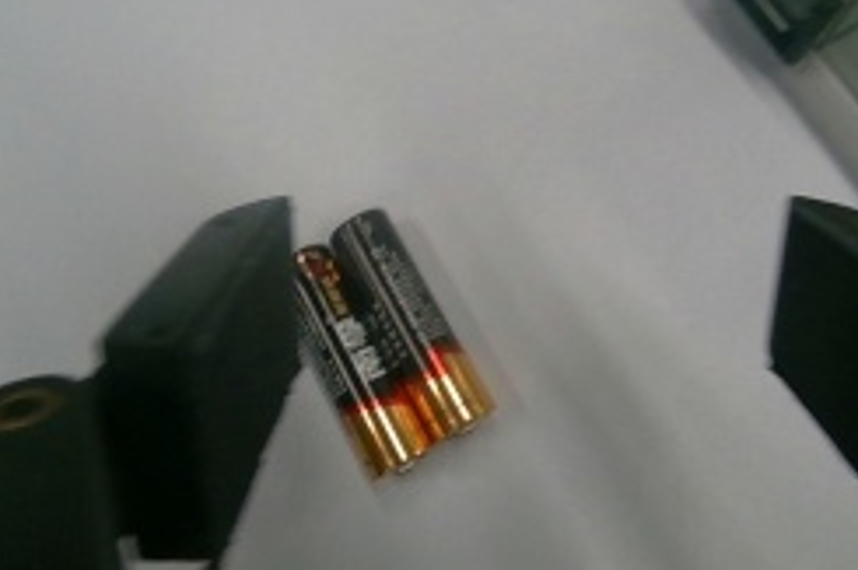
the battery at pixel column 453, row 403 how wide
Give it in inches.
Something like 0.4 inches.
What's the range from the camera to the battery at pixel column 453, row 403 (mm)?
Maybe 150 millimetres.
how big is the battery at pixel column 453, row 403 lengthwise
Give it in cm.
It's about 4.9 centimetres long.
